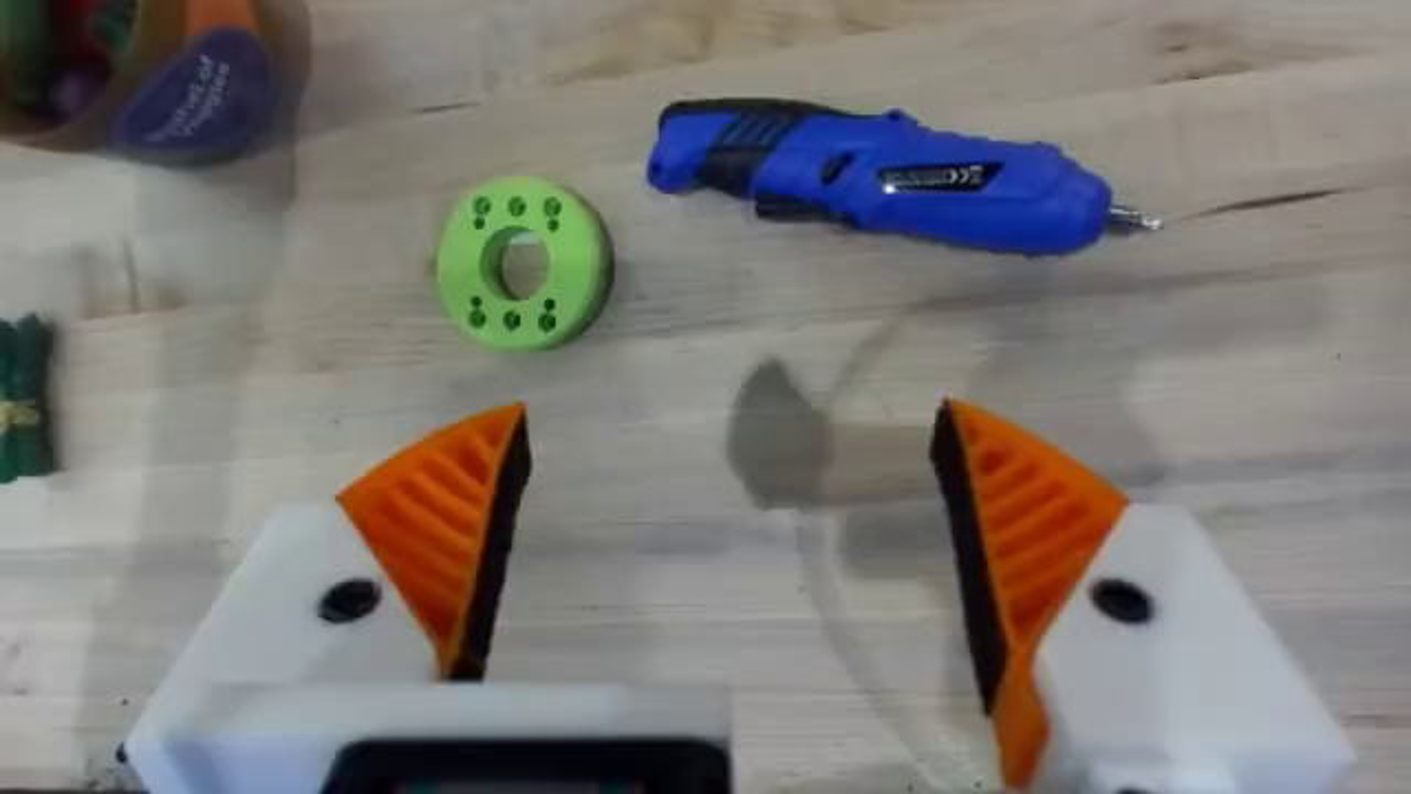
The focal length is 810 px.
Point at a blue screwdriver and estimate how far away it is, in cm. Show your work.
Position in the image: (882, 179)
Opposite edges: (658, 140), (1132, 207)
Apparent span = √((1132 − 658)² + (207 − 140)²) = 479 px
Actual span ≈ 21.6 cm
Depth = focal length × actual span ÷ apparent span = 810 × 21.6 ÷ 479 = 36.5 cm
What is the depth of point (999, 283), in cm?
37.4
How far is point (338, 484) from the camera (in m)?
0.452
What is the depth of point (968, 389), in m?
0.378
